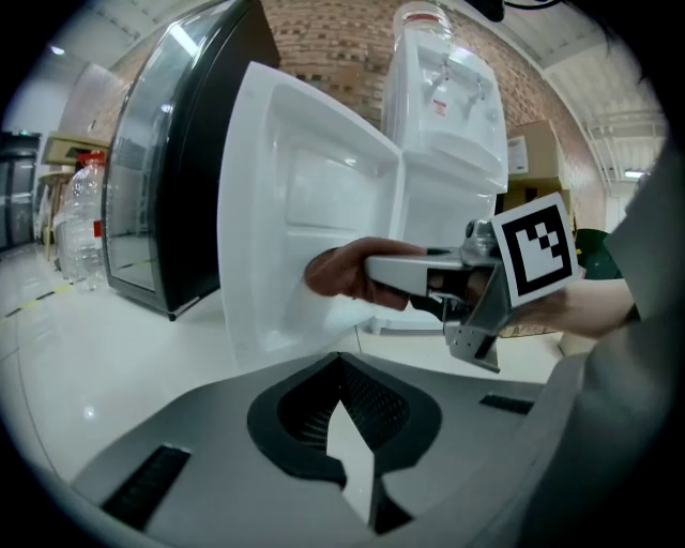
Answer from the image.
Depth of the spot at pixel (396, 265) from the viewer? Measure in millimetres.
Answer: 145 millimetres.
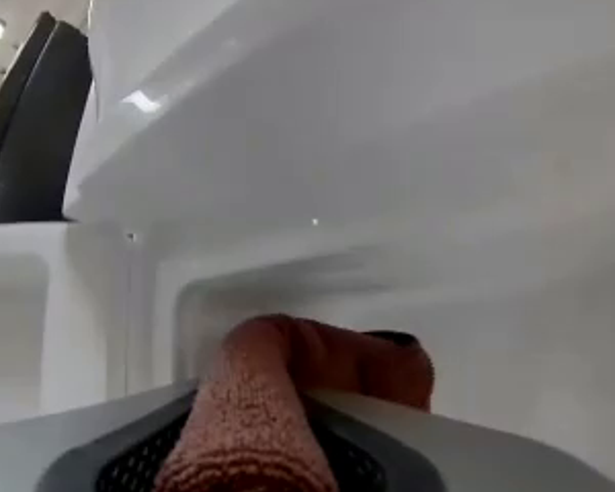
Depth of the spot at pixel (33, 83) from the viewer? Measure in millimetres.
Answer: 438 millimetres.
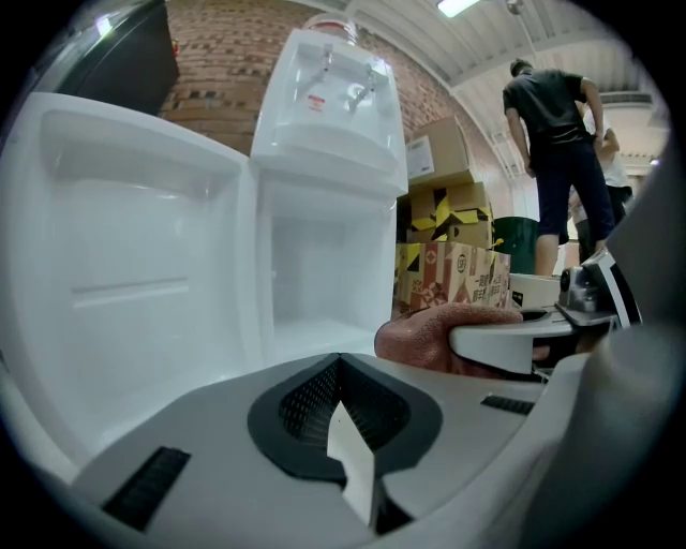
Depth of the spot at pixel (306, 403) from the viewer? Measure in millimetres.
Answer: 67 millimetres.
